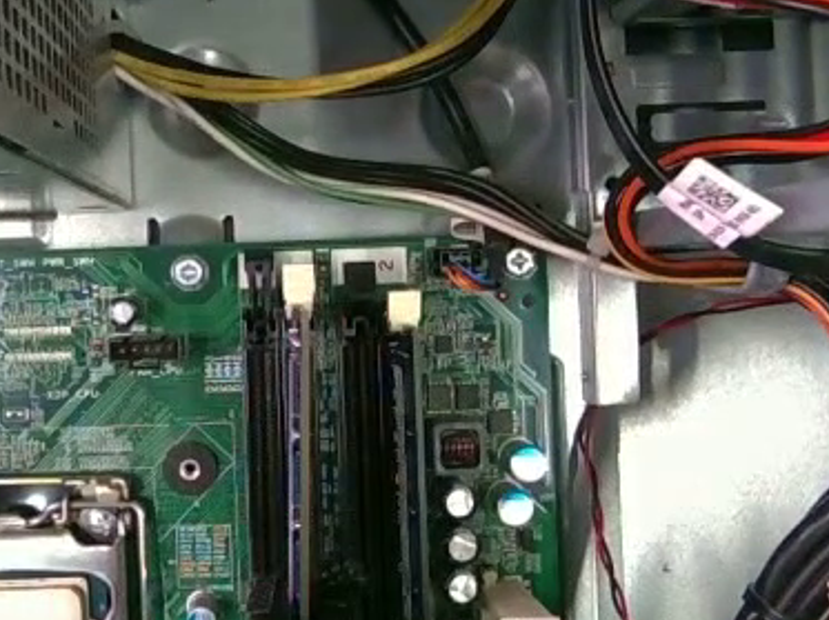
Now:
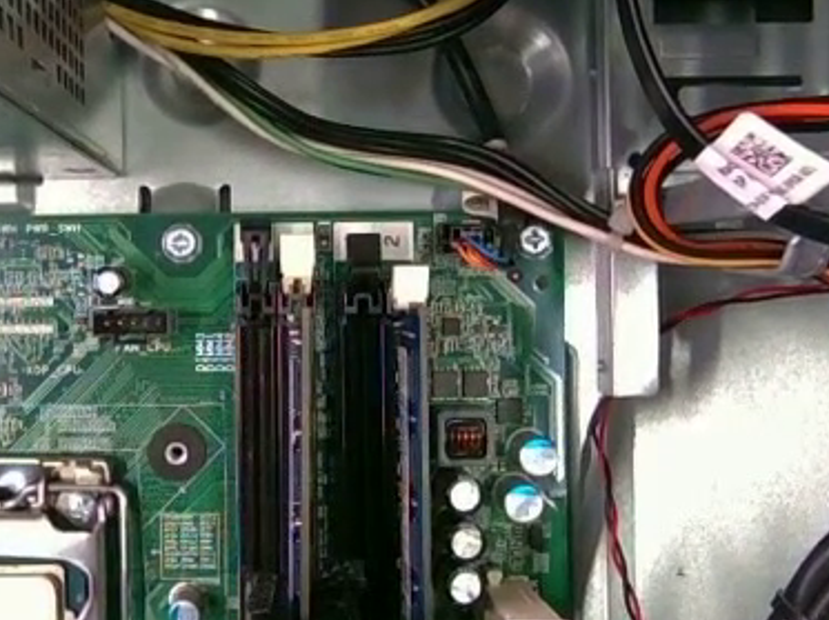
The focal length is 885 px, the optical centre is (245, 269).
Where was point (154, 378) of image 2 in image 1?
[167, 400]
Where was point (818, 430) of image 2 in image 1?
[792, 430]
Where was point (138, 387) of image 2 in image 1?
[152, 408]
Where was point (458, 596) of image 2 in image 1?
[456, 596]
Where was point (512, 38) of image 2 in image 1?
[494, 71]
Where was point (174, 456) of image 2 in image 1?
[187, 472]
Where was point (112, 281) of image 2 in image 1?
[125, 310]
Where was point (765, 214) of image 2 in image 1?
[723, 243]
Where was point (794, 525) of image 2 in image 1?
[771, 521]
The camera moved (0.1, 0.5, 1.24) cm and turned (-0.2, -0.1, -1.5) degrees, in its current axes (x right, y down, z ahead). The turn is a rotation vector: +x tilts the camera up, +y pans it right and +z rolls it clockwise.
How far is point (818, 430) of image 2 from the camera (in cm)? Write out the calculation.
Match in image 1: (792, 430)
Lens distortion: too large to triangulate
Depth by eye ≈ 19.4 cm
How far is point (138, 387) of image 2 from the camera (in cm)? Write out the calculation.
Match in image 1: (152, 408)
Lens distortion: small
Without the rotation = (152, 408) rotated by (0.2, 0.1, 1.5) degrees = (150, 402)
Disparity in y = 402 - 387 = 15 px
Pixels from centre = 402 - 269 = 133 px
Depth = (focal length · move down - pixels from centre · move ahead) / disparity = (885 · 0.5 - 133 · 1.24) / 15 = (442.5 - 164.92) / 15 = 277.58 / 15 = 18.5 cm
